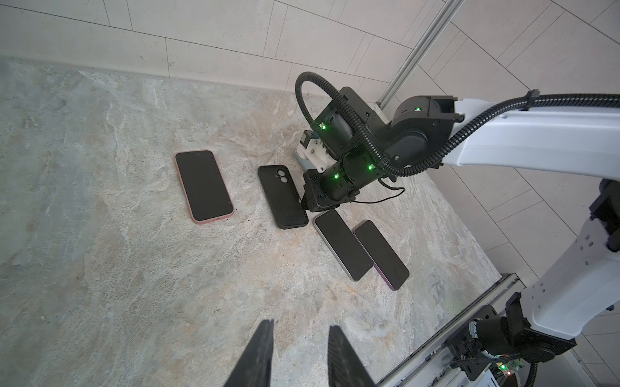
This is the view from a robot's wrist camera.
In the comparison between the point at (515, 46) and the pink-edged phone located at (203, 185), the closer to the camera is the pink-edged phone located at (203, 185).
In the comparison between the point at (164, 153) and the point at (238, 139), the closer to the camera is the point at (164, 153).
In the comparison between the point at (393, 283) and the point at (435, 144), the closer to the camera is the point at (435, 144).
